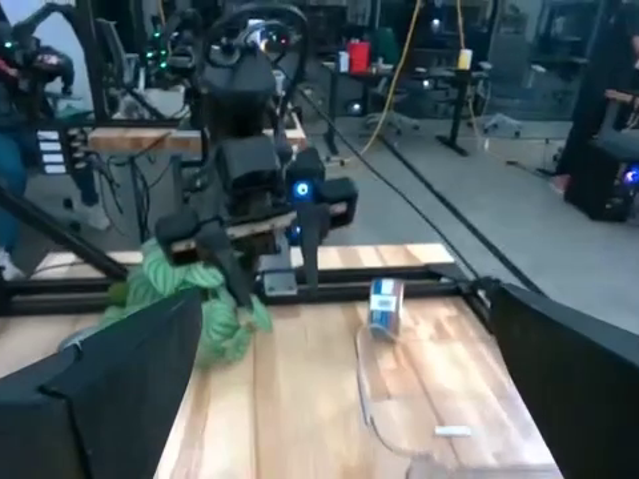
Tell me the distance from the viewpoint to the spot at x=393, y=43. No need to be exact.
399 cm
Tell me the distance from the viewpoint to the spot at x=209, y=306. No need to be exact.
55 cm
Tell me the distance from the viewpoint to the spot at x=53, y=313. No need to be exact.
65 cm
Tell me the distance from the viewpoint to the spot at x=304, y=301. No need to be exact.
71 cm
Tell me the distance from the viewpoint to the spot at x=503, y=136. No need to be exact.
501 cm
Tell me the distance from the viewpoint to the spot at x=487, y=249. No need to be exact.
254 cm
